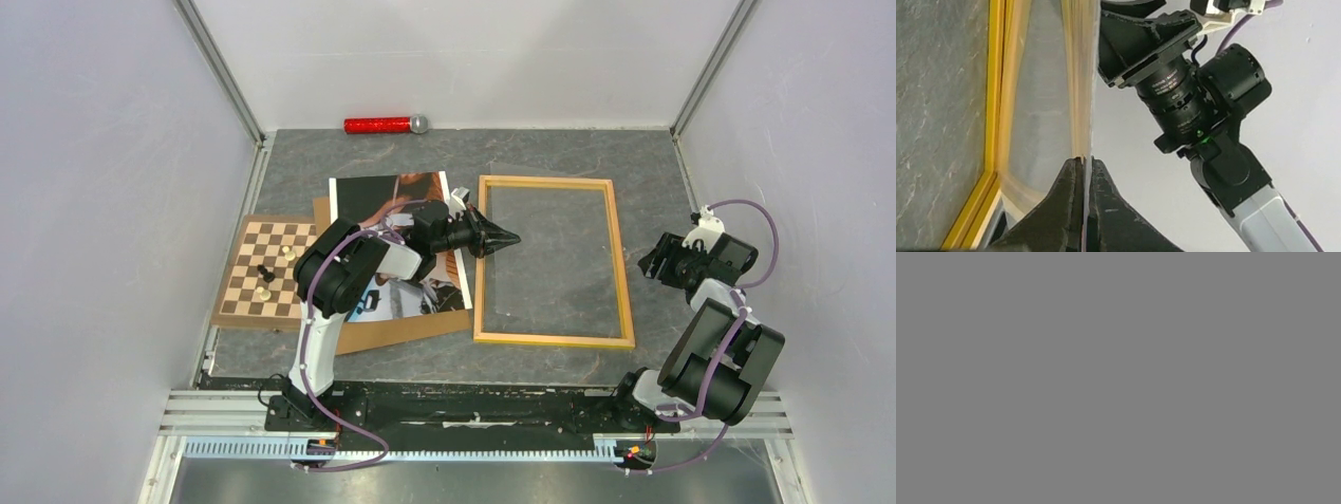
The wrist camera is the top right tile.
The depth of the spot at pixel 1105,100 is 70.7cm.
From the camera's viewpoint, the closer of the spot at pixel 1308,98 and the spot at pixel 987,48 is the spot at pixel 987,48.
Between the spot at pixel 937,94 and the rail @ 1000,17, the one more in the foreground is the spot at pixel 937,94.
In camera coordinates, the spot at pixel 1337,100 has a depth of 68.3cm.
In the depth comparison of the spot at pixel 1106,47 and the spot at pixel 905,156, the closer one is the spot at pixel 905,156.
